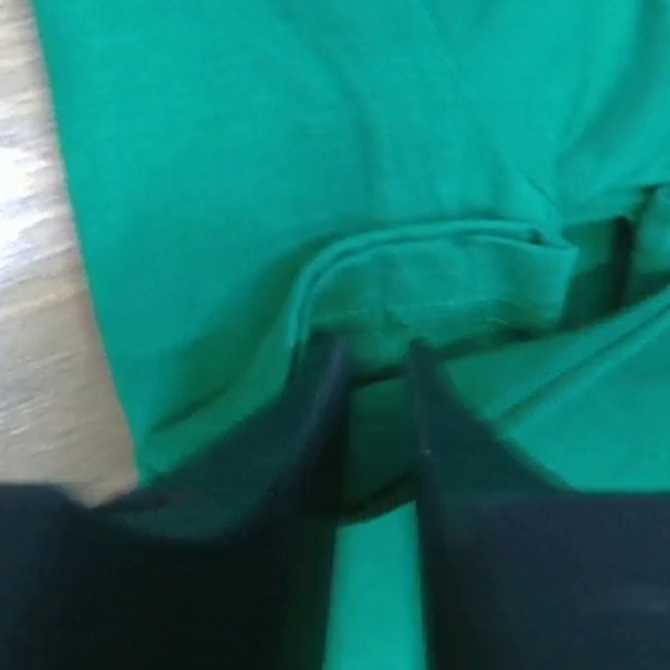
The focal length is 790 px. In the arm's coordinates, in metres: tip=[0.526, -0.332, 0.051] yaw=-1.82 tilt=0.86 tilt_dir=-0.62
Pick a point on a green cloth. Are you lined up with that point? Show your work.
Green cloth: at (471, 59)
Going straight down, the gripper lands at: (357, 343)
Error right in the image ≈ 0.025 m
Error up in the image ≈ 0.058 m
Image right, in the arm's axes = (cos(yaw), sin(yaw)) = (cos(-1.82), sin(-1.82)) = (-0.247, -0.969)
Image up, in the arm's axes = (-sin(yaw), cos(yaw)) = (0.969, -0.247)
Move = error right * image right + error up * image up = 0.025 * (-0.247, -0.969) + 0.058 * (0.969, -0.247) = (0.050, -0.039) m
New position = tip + move = (0.526, -0.332) + (0.050, -0.039) = (0.576, -0.371) m
Length of the move = sqrt(0.050^2 + (-0.039)^2) = 0.063 m
Lined up (within 0.02 m)? 0.063 >= 0.02, so no
